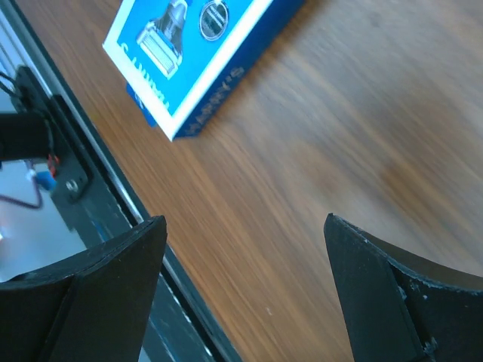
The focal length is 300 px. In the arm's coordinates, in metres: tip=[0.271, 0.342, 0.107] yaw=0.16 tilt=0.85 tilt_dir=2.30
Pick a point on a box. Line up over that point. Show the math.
Box: at (182, 53)
Where the gripper would land: (310, 189)
Error right in the image: about -0.091 m
Error up in the image: about 0.102 m
Image right, in the arm's axes = (cos(yaw), sin(yaw)) = (cos(0.16), sin(0.16)) = (0.987, 0.159)
Image up, in the arm's axes = (-sin(yaw), cos(yaw)) = (-0.159, 0.987)
Move = error right * image right + error up * image up = -0.091 * (0.987, 0.159) + 0.102 * (-0.159, 0.987) = (-0.106, 0.086) m
Goal = tip + move = (0.271, 0.342) + (-0.106, 0.086) = (0.165, 0.428) m
Length of the move = sqrt((-0.106)^2 + 0.086^2) = 0.136 m
Lined up already (within 0.02 m)? 0.136 >= 0.02, so no
